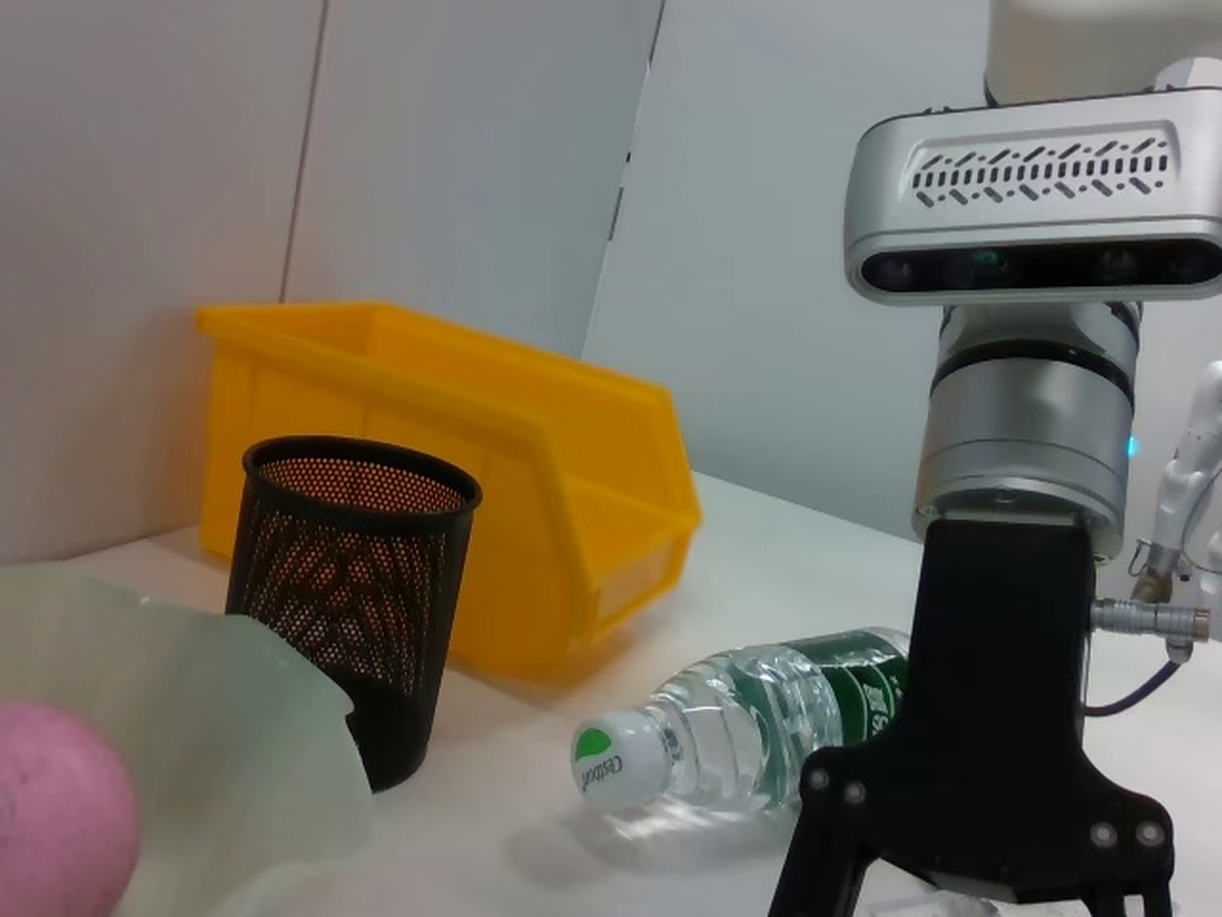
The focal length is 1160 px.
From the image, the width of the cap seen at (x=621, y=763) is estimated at 3.3 centimeters.
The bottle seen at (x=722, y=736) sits 40.9 centimeters from the camera.
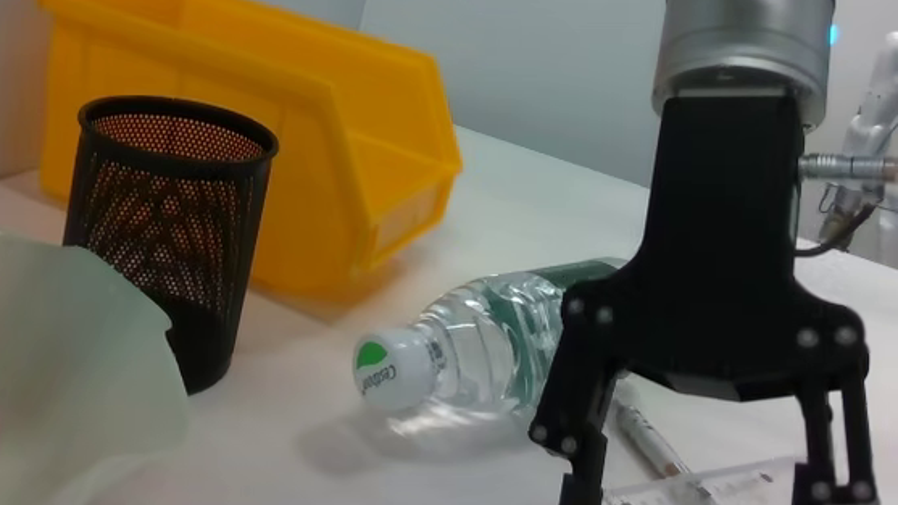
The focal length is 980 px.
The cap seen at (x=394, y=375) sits 39.0 centimeters from the camera.
